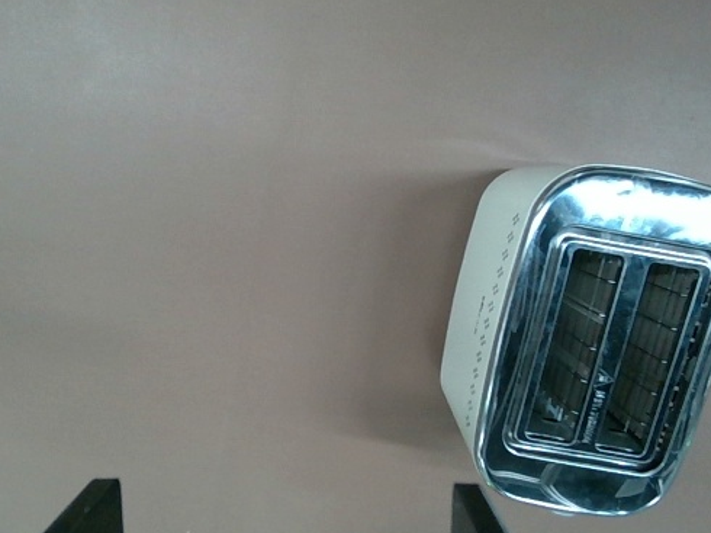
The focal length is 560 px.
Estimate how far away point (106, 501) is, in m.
0.14
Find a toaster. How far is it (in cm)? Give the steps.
Pixel: (601, 276)
Endpoints: (541, 504), (629, 167)
Apparent size = sqrt((629 - 541)^2 + (504 - 167)^2) = 348 px
Physical size ≈ 24.3 cm
Depth = focal length * physical size / apparent size = 560 * 24.3 / 348 = 39.1 cm
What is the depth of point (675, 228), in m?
0.37
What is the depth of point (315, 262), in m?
0.56
